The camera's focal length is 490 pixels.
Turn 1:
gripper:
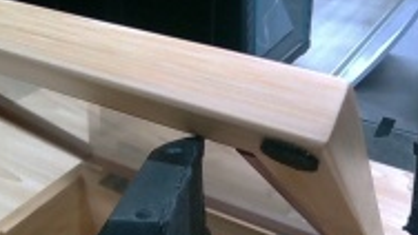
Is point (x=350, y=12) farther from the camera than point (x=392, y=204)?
Yes.
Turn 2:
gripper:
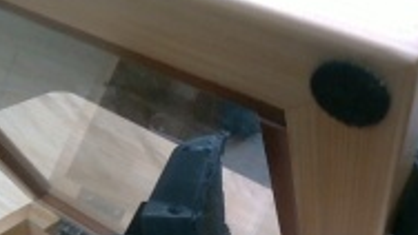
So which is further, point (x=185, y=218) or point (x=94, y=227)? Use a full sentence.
When point (x=185, y=218) and point (x=94, y=227) are compared by camera distance, the farther is point (x=94, y=227).
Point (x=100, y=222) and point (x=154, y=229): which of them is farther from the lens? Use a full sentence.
Comparing point (x=100, y=222) with point (x=154, y=229), the object at greater depth is point (x=100, y=222).
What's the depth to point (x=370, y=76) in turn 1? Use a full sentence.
The z-distance from the camera to point (x=370, y=76) in turn 1 is 2.02 metres.
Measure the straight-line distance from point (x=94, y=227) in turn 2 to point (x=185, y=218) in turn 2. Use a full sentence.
A straight line from point (x=94, y=227) in turn 2 to point (x=185, y=218) in turn 2 would be 0.25 metres long.
